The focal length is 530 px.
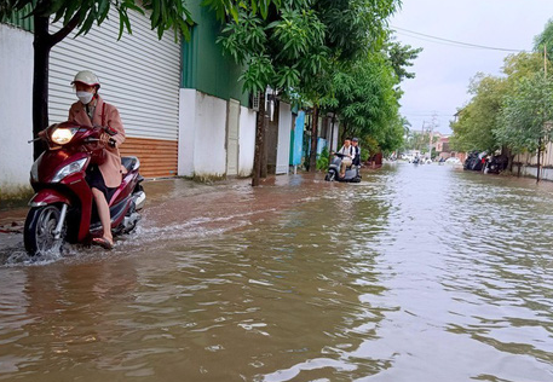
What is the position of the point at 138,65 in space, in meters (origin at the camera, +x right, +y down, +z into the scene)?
(-3.03, -2.75, 11.95)

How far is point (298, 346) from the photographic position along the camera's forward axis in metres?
2.94

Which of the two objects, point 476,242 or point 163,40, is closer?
point 476,242

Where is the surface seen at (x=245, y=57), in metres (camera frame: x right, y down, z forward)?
(-0.77, -3.31, 13.40)

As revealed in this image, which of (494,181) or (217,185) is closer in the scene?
(217,185)

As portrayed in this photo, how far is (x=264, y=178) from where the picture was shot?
57.4 feet

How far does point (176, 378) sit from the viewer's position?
96.5 inches

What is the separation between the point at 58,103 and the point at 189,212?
2.93 metres

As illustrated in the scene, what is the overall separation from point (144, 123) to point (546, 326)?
10.4 meters

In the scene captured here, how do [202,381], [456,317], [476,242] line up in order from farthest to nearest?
[476,242]
[456,317]
[202,381]

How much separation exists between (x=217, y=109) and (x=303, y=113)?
13.1 m

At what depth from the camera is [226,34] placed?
598 inches

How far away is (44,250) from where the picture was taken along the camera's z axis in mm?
4612

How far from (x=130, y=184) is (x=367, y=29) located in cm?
1050

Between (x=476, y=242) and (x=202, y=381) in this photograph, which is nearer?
(x=202, y=381)

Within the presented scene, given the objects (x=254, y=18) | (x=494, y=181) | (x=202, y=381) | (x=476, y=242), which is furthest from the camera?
(x=494, y=181)

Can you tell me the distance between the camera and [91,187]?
5046mm

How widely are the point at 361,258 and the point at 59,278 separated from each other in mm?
2934

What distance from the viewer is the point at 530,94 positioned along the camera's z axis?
30.5 meters

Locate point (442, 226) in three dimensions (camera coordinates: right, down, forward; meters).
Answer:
(2.66, 0.57, 8.40)

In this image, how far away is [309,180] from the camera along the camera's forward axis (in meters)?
18.8

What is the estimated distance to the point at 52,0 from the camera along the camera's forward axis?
4.03m

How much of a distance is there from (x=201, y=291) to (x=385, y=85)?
88.7 ft
